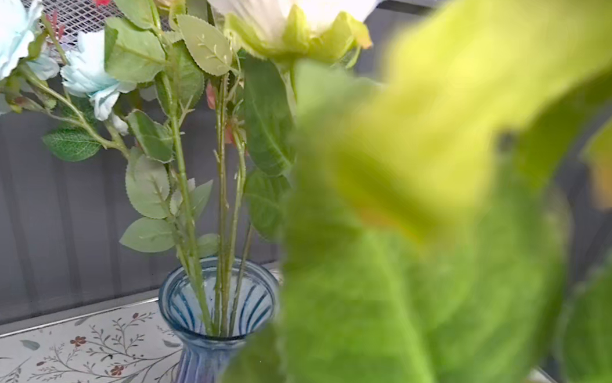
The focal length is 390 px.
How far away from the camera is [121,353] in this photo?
19.76 inches

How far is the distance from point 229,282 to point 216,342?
0.230 ft

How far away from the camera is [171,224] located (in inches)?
11.87

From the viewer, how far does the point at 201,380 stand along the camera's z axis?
12.35 inches

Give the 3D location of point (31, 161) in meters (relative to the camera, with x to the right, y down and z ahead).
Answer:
(-0.342, -0.034, 0.473)

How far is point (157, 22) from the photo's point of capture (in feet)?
0.839

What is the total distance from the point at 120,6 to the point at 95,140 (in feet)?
0.349

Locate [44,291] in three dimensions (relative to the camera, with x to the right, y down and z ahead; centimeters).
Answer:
(-38.4, 13.8, 54.8)

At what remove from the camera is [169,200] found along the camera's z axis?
0.298 m

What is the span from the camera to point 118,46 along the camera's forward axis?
0.238 meters

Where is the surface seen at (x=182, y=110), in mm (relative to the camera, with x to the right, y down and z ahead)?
(-90, -54, 284)

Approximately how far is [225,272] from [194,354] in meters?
0.067

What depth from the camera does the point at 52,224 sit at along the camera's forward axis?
51.5 centimetres

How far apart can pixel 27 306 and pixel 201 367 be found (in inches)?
15.78

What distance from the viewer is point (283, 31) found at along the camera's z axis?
0.500 feet

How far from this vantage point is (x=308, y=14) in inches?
5.80
